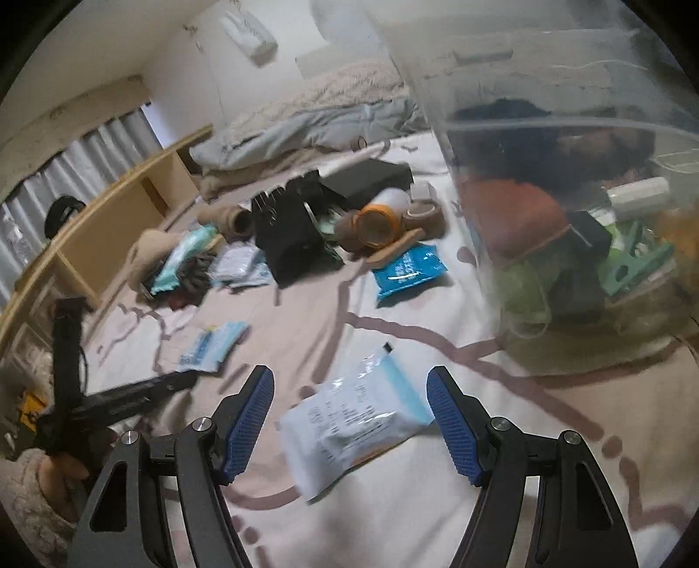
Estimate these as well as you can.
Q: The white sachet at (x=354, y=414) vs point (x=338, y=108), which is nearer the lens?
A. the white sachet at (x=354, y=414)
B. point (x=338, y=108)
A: A
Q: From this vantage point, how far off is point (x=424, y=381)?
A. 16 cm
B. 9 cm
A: A
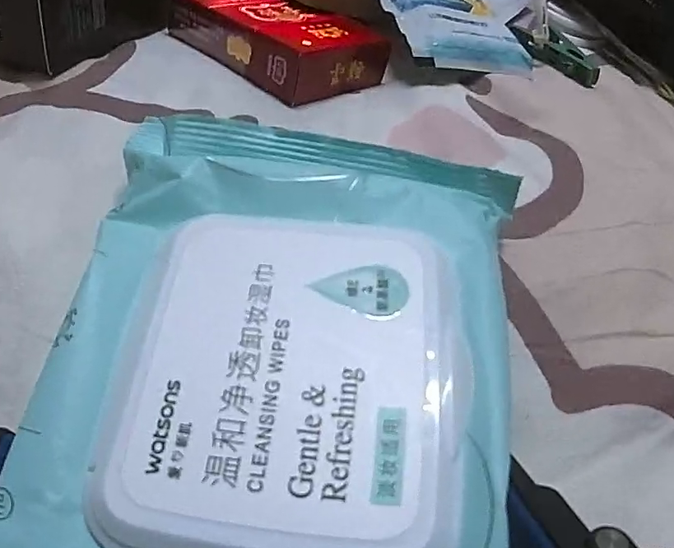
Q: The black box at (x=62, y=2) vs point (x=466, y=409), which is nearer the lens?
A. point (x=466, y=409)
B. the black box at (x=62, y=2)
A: A
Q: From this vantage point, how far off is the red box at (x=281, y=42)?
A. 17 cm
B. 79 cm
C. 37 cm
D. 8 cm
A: A
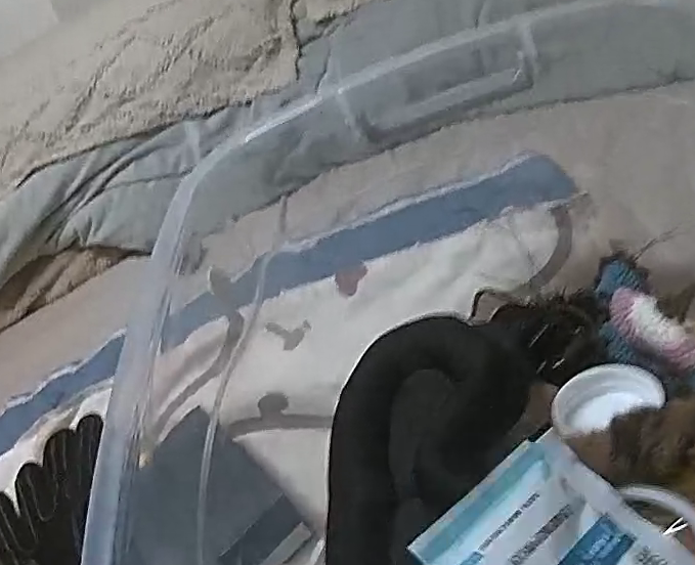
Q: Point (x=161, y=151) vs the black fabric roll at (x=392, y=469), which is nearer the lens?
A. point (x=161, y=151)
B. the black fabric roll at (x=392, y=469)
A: B
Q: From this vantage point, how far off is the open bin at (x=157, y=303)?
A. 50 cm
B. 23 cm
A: B
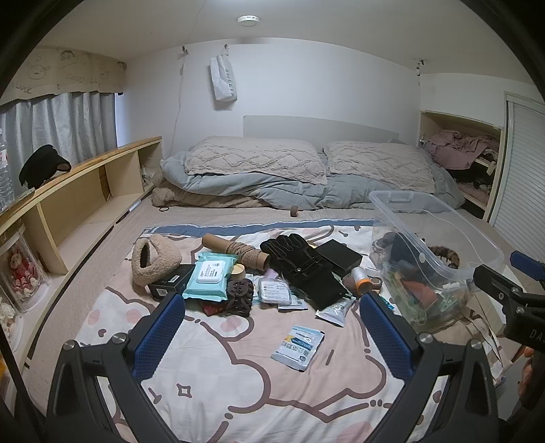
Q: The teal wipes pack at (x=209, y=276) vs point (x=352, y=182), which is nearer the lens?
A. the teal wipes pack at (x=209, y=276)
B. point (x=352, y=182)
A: A
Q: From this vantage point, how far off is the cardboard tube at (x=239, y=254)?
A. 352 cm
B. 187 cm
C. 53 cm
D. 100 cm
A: C
